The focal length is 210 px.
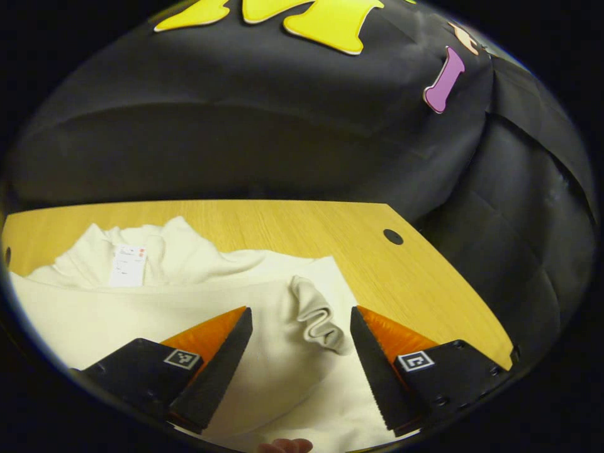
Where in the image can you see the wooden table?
(409, 277)

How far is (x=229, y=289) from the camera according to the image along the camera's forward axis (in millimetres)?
200

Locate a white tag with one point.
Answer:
(128, 264)

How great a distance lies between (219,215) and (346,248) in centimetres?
21.8

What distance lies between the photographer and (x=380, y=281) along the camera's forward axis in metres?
0.280

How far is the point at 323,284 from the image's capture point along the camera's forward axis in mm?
245

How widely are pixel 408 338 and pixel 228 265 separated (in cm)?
19.9

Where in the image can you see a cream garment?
[113, 307]

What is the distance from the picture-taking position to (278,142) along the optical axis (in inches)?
13.12

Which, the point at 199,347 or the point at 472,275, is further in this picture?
the point at 472,275

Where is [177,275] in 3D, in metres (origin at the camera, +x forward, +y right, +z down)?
(0.186, -0.139, 0.061)

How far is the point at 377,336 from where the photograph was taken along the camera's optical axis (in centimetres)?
8.7

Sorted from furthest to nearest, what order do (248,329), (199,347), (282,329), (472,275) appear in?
(472,275) → (282,329) → (248,329) → (199,347)

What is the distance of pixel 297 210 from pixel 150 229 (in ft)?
0.868

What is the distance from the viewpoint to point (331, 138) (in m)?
0.362

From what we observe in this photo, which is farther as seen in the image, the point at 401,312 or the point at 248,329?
the point at 401,312

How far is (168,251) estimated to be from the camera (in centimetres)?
20.6

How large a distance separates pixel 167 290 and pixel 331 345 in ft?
0.591

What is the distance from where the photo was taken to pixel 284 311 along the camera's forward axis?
0.196 m

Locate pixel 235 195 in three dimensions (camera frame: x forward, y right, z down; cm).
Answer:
(38.0, -13.2, -7.0)
